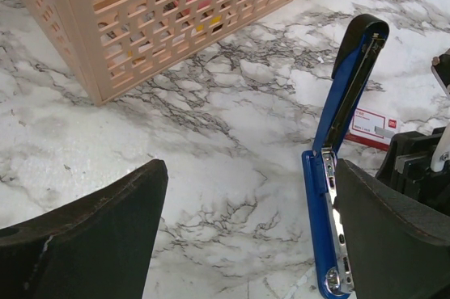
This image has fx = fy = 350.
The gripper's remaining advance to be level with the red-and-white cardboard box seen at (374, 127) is 17.0 centimeters.
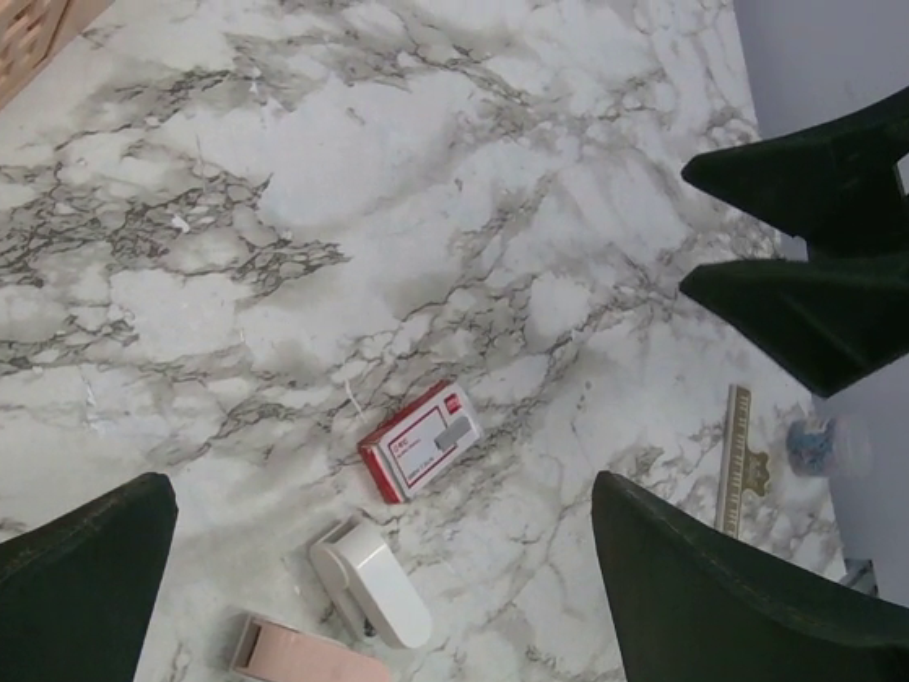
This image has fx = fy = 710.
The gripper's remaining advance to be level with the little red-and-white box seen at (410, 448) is 13.7 centimeters.
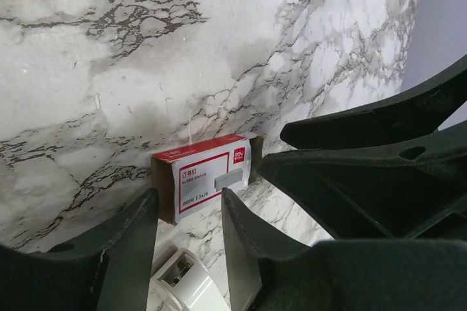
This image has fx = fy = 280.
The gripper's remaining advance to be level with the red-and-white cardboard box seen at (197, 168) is 1.4 centimeters.
